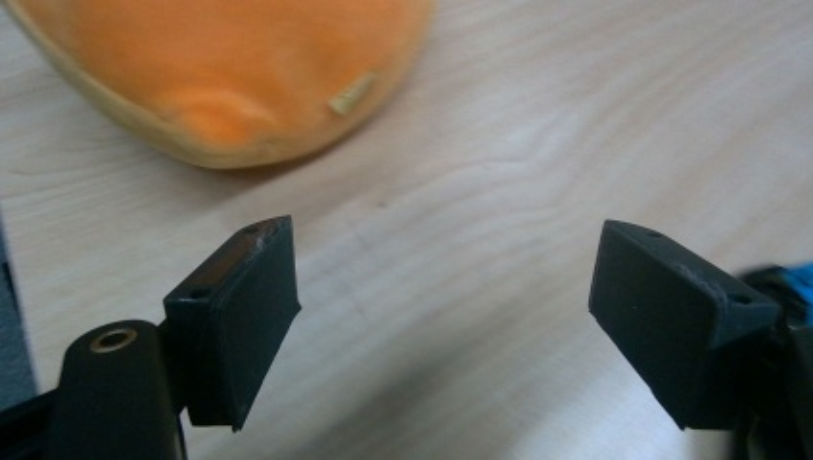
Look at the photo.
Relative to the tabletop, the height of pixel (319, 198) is 0.00 m.
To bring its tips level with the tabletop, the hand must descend 0.04 m.
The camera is 0.15 m above the tabletop.
